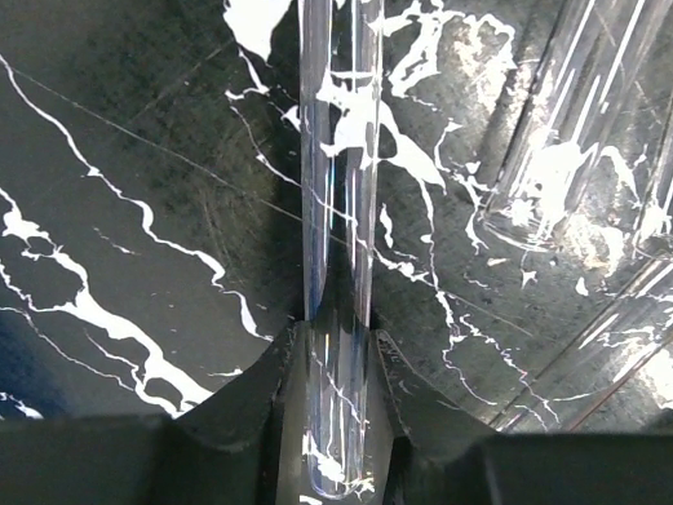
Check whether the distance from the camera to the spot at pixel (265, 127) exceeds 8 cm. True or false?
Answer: true
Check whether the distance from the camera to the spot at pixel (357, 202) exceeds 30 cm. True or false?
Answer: false
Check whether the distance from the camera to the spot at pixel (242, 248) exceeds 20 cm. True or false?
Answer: false
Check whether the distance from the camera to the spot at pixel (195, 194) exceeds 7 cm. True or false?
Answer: true
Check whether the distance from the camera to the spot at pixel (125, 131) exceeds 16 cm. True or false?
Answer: false
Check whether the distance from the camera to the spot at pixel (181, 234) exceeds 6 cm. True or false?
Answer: true
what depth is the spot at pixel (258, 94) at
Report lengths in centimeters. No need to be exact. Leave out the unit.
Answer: 12
